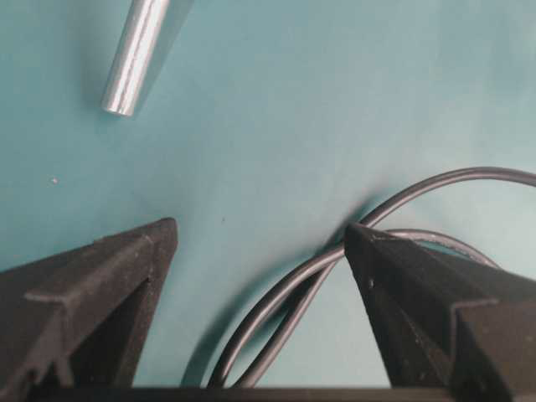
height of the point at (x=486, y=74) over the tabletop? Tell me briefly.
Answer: Its height is 0 mm.
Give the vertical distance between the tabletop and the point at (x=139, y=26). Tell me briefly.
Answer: Its height is 21 mm.
